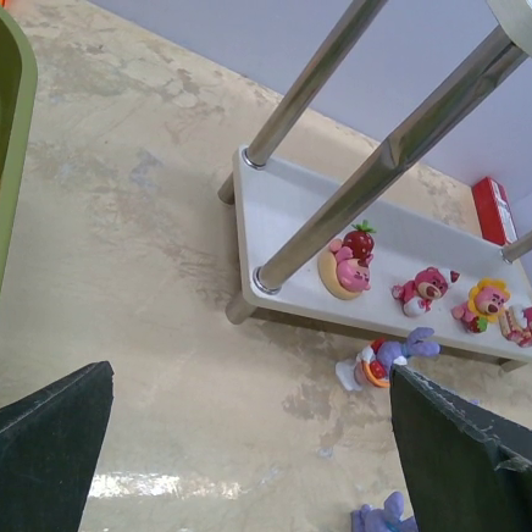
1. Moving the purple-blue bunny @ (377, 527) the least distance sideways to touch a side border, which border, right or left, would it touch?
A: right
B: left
A
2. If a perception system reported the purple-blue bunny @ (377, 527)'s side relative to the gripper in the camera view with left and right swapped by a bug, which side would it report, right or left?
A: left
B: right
A
